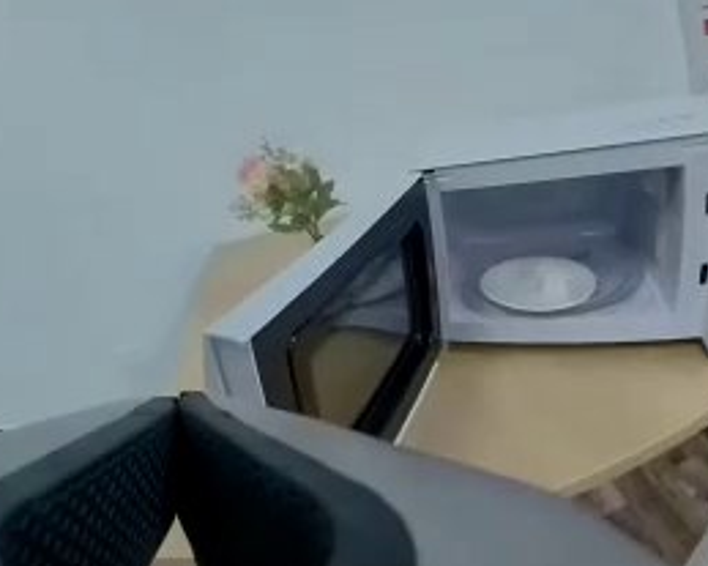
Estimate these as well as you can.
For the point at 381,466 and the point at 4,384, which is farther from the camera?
the point at 4,384
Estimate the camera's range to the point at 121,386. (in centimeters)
approximately 137.0 cm
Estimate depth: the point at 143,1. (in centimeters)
approximately 89.6 cm
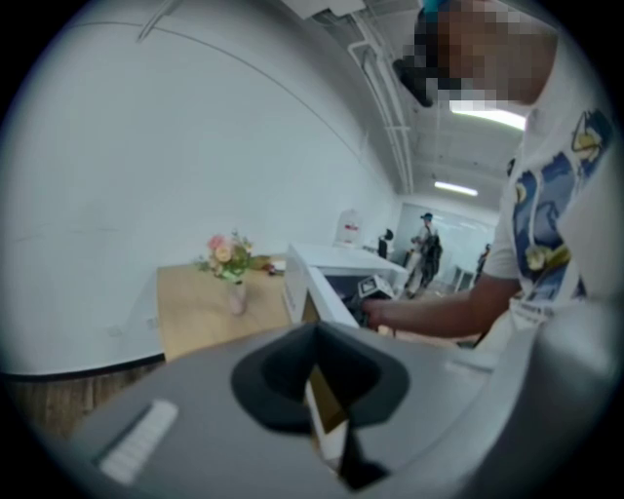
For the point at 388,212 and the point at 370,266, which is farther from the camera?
the point at 388,212
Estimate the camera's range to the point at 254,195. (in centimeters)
approximately 96.7 cm
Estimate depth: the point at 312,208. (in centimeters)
approximately 149.5 cm
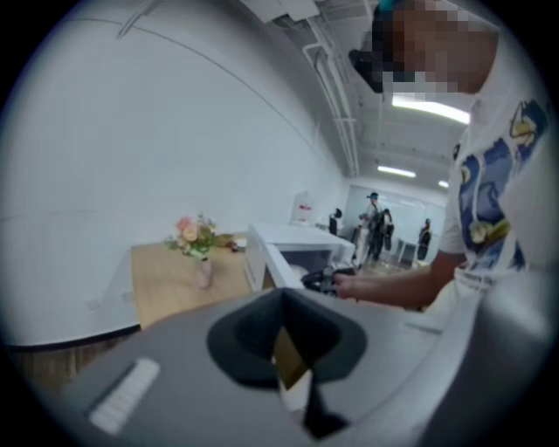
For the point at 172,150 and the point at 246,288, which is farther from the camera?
the point at 172,150
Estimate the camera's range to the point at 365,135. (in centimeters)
approximately 316.0 cm
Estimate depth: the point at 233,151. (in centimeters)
approximately 98.2 cm
